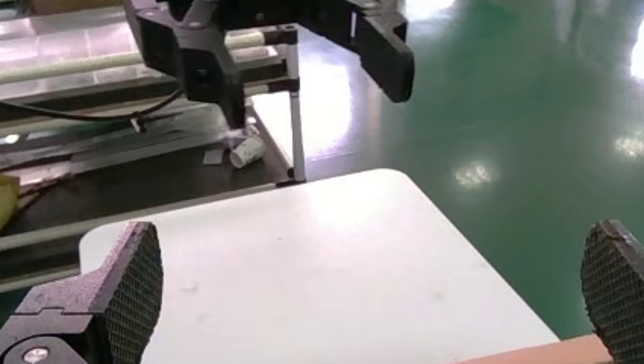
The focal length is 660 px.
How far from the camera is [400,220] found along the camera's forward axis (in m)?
1.065

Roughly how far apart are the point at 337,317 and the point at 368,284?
0.274 feet

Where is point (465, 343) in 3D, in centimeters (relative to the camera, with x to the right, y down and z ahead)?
(18.1, 20.4, 82.6)

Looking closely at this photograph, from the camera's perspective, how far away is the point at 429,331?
2.787ft

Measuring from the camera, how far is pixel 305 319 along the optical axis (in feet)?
2.875

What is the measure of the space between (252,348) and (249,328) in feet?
0.126

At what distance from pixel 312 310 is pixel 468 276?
230mm

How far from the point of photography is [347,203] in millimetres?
1112

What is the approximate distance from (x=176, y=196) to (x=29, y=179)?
42.4 centimetres

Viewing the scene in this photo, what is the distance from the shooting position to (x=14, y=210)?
1.662 meters

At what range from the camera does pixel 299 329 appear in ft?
2.814

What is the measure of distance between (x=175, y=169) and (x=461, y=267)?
3.509 feet

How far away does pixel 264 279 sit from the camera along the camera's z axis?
95.1cm

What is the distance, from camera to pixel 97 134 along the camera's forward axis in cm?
200.5

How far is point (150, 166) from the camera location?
6.073 ft

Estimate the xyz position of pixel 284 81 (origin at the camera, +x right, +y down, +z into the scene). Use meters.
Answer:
(-0.085, -0.225, 1.497)

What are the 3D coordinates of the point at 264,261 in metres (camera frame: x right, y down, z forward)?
(-0.086, 0.120, 0.989)

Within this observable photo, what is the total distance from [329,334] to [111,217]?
94.9cm
